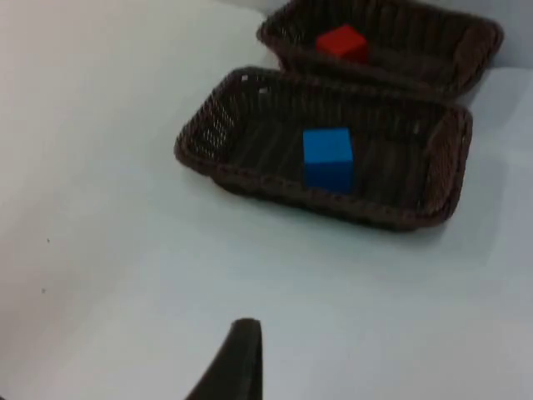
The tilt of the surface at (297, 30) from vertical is 23 deg.
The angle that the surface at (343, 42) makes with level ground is 3 deg.
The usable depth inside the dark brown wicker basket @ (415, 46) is 0.055 meters.
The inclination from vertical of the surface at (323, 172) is 0 deg.
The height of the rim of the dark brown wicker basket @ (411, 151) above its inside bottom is 0.050 meters.
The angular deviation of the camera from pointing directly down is 44 deg.
